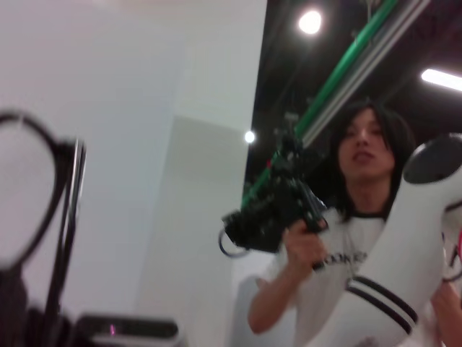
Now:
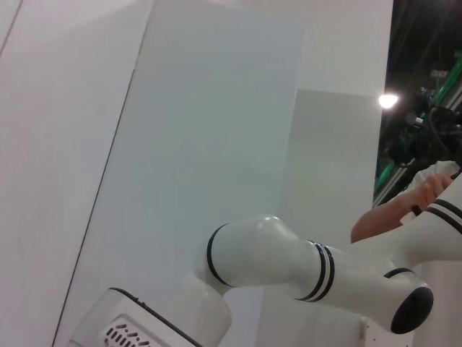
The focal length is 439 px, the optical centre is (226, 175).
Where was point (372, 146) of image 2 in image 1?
[238, 179]
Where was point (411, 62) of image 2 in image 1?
[269, 103]
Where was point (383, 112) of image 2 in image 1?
[249, 147]
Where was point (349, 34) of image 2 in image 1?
[221, 67]
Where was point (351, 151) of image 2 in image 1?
[218, 183]
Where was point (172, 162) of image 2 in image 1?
[14, 187]
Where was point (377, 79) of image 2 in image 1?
[245, 114]
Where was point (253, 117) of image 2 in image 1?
[123, 140]
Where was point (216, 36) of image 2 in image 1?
[84, 41]
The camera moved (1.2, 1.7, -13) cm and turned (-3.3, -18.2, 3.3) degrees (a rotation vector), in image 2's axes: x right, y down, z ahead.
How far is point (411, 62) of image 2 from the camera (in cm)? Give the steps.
Same point in image 1: (269, 103)
Lens distortion: small
Corrected for the turn = (269, 103) rotated by (3.3, 18.2, -3.3) degrees = (415, 62)
Shift in x = 415 - 411 = 4 px, too small to triangulate
Estimated depth ≈ 461.0 cm
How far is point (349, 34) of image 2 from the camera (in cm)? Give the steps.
Same point in image 1: (221, 67)
Lens distortion: small
Corrected for the turn = (221, 67) rotated by (3.3, 18.2, -3.3) degrees = (358, 30)
Shift in x = 358 - 349 = 9 px, too small to triangulate
Estimated depth ≈ 216.3 cm
